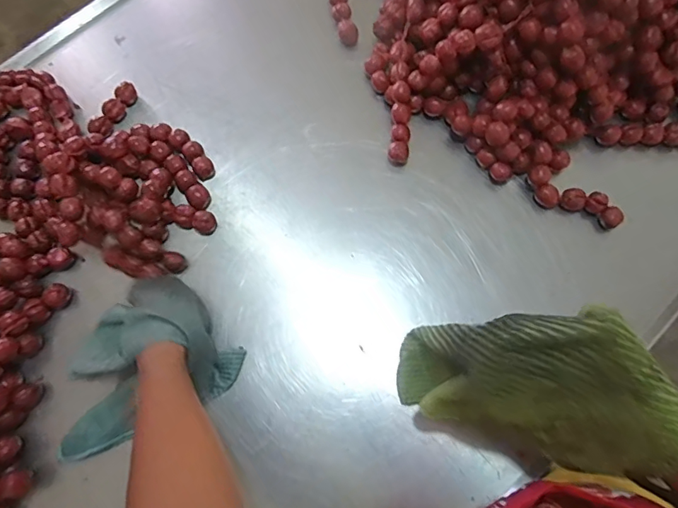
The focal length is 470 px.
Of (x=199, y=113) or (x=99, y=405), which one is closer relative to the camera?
(x=99, y=405)

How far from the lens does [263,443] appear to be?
0.645 meters

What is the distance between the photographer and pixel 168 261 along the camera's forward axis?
2.333ft

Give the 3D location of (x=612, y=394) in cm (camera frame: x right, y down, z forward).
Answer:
(23.8, 12.2, 40.5)

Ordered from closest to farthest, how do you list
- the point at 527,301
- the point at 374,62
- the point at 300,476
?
the point at 300,476, the point at 527,301, the point at 374,62

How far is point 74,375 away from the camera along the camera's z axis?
2.161ft

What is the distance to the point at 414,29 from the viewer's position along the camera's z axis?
2.595ft

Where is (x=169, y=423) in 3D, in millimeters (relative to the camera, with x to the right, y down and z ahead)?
(-169, 169, 472)

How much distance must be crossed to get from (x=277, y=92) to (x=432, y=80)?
0.260 metres

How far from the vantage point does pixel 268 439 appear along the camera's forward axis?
2.126 ft

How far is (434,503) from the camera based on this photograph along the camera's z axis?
64.1cm

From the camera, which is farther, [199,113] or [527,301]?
[199,113]

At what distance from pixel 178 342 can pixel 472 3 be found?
0.649 meters

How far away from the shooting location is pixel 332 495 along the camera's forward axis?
63.7 cm

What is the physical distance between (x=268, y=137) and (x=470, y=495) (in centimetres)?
62.0

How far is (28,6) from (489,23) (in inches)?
70.59

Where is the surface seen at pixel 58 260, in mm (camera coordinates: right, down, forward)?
(-416, 10, 706)

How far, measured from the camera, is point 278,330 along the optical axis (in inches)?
27.52

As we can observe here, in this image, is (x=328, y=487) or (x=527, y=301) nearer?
(x=328, y=487)

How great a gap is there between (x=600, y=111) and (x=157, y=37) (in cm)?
76.4

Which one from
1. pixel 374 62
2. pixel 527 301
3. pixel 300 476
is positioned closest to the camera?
pixel 300 476

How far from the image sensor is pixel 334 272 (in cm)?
72.6

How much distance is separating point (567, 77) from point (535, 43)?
7.3cm
